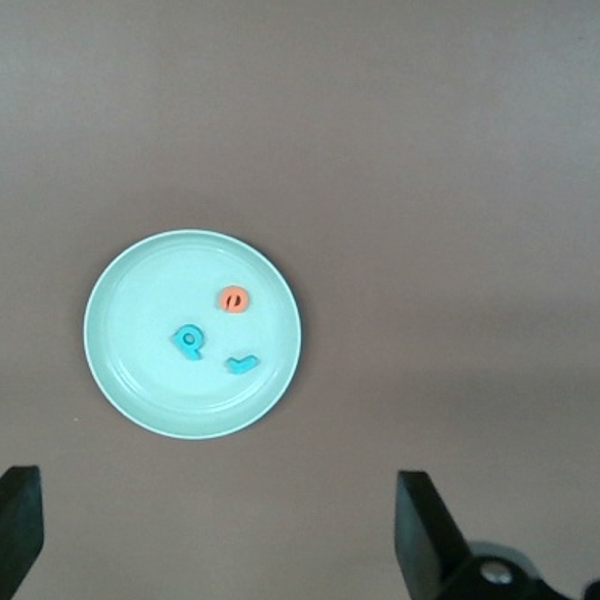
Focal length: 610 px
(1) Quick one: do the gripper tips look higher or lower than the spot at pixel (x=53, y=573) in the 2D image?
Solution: higher
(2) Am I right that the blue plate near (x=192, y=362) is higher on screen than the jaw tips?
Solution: yes
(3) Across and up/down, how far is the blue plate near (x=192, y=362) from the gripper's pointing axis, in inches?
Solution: 2 in left / 3 in down
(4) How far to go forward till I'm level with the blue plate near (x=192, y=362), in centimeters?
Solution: 41 cm
